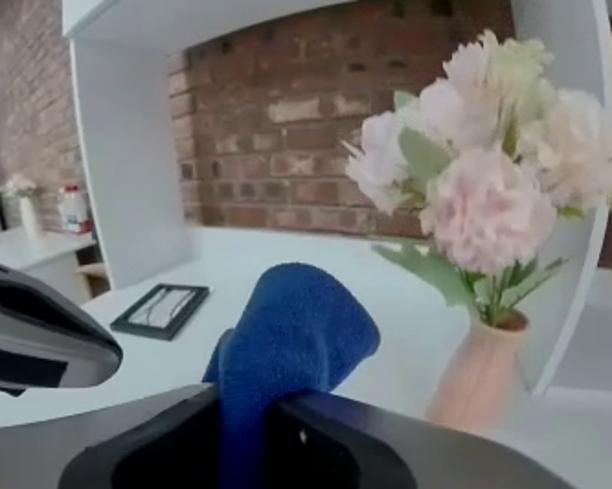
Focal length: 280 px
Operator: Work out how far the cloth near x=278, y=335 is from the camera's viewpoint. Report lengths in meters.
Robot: 0.098 m
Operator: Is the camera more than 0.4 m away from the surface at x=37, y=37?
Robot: yep
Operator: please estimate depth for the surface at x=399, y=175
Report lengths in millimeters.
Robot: 130 mm
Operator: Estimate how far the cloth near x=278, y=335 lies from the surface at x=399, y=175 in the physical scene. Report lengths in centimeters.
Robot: 9.0 cm
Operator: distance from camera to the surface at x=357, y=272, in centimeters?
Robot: 53.5 cm
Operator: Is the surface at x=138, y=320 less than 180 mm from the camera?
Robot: nope
